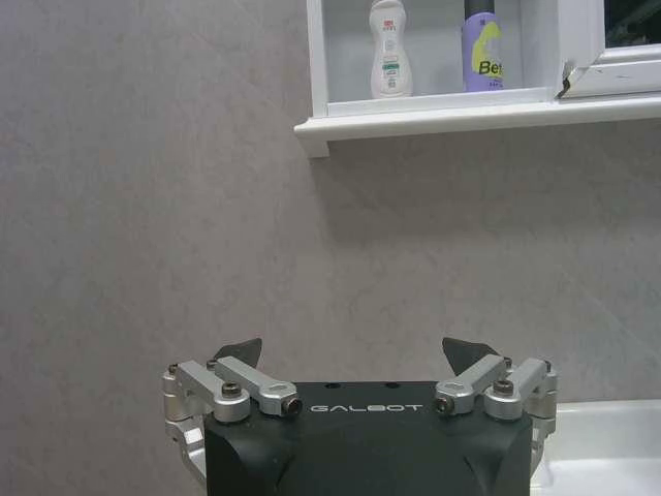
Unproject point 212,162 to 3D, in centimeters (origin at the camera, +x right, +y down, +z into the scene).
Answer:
(-16.8, -12.9, 57.5)

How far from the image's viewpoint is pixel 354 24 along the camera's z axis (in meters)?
0.56

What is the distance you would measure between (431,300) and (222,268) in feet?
0.98

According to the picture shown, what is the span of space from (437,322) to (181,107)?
0.47 m

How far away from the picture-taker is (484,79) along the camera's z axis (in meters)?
0.46

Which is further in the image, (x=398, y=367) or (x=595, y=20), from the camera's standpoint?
(x=398, y=367)

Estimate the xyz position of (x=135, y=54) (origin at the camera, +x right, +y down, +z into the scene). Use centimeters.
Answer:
(-27.5, -28.3, 57.0)

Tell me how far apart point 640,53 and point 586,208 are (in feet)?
0.64

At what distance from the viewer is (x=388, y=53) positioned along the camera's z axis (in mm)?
473

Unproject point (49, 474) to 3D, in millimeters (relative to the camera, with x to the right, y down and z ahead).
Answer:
(-420, 329, 604)

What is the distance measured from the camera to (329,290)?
579 mm

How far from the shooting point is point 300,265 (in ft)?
1.90

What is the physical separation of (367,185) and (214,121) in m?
0.23

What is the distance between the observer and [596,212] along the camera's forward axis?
0.55 meters

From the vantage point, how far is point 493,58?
45.9 cm

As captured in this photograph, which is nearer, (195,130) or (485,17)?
(485,17)

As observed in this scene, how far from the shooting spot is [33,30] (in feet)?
1.88

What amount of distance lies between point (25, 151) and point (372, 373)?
1.938 feet

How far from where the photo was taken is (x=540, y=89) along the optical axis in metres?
0.45

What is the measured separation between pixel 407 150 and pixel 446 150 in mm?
54
